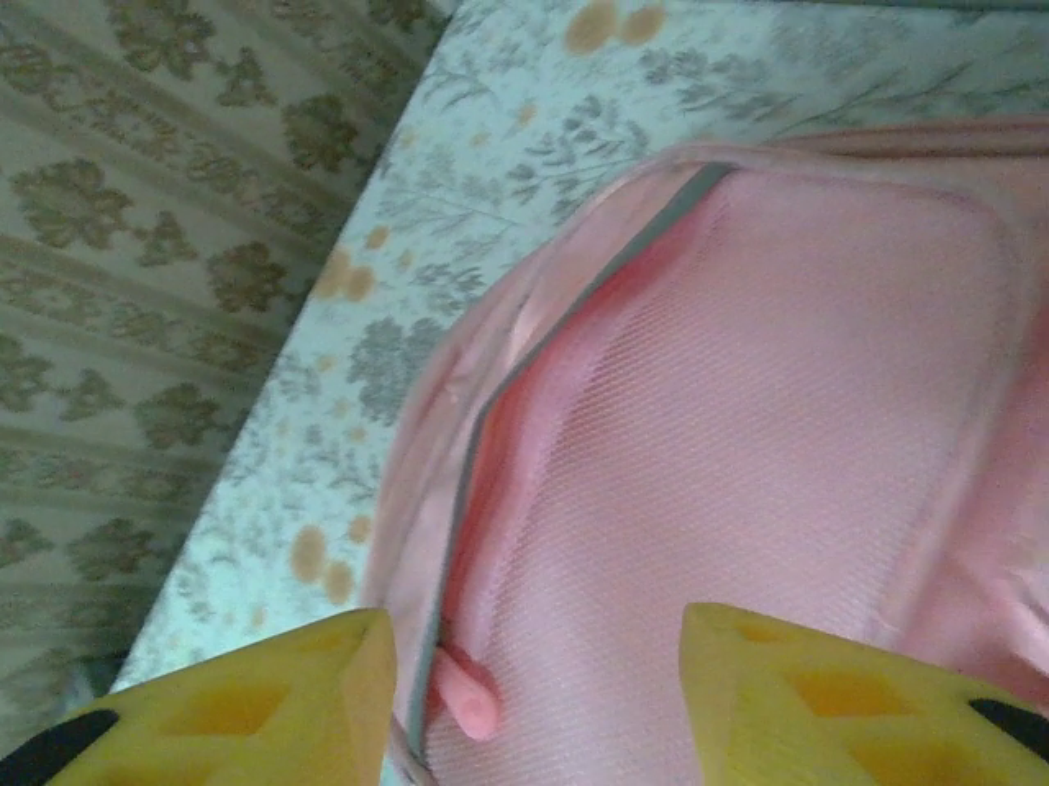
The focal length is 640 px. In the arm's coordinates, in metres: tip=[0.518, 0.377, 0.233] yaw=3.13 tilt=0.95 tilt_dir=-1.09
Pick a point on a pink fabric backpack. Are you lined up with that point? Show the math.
Pink fabric backpack: at (756, 392)
Where the gripper would land if lowered straight down: (723, 631)
Offset right in the picture ~ 0.015 m
Offset up in the picture ~ 0.061 m
Picture right, in the arm's axes = (cos(yaw), sin(yaw)) = (cos(3.13), sin(3.13)) = (-1.000, 0.012)
Picture up, in the arm's axes = (-sin(yaw), cos(yaw)) = (-0.012, -1.000)
Move = offset right * picture right + offset up * picture up = 0.015 * (-1.000, 0.012) + 0.061 * (-0.012, -1.000) = (-0.016, -0.061) m
New position = tip + move = (0.518, 0.377) + (-0.016, -0.061) = (0.502, 0.316) m
Distance to move = sqrt((-0.016)**2 + (-0.061)**2) = 0.063 m
Lined up (within 0.02 m)? 0.063 >= 0.02, so no
